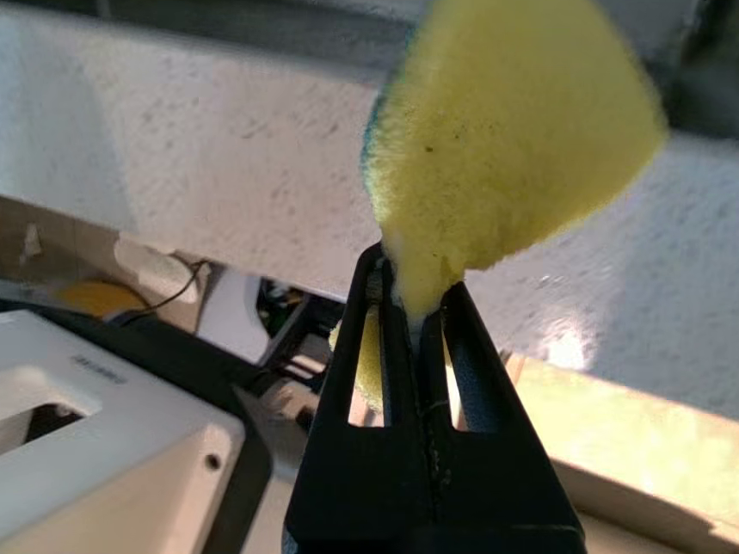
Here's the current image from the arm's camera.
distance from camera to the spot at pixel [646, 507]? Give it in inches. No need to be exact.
Around 49 inches.
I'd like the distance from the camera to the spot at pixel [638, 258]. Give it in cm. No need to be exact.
Around 22 centimetres.
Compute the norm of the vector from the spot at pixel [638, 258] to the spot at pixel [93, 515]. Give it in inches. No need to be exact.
Around 11 inches.
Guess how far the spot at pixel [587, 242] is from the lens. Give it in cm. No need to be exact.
Around 22 centimetres.
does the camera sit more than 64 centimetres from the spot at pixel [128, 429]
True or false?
False.
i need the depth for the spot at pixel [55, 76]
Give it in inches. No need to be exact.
Around 10 inches.
